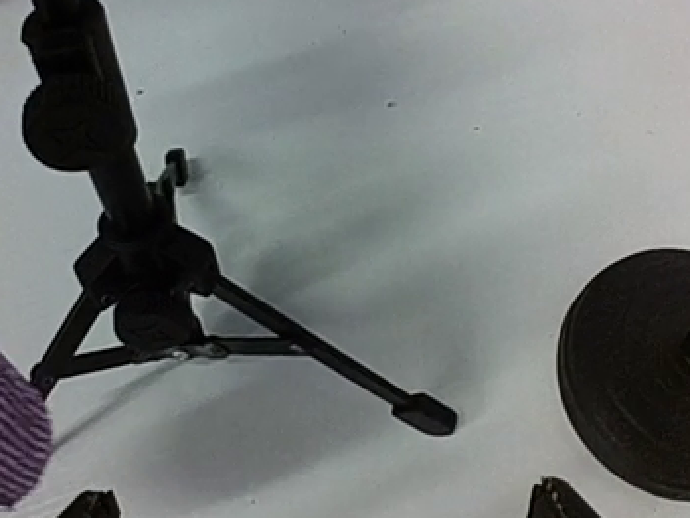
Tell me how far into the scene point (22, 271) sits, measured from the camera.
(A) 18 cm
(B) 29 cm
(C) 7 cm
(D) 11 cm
B
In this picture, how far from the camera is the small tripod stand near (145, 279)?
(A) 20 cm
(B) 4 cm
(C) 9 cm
A
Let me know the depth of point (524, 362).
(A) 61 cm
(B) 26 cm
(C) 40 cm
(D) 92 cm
B
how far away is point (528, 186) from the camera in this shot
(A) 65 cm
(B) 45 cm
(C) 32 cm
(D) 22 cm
C
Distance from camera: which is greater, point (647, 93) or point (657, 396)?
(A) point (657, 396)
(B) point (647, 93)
B
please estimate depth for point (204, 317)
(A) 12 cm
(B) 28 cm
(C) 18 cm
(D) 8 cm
B
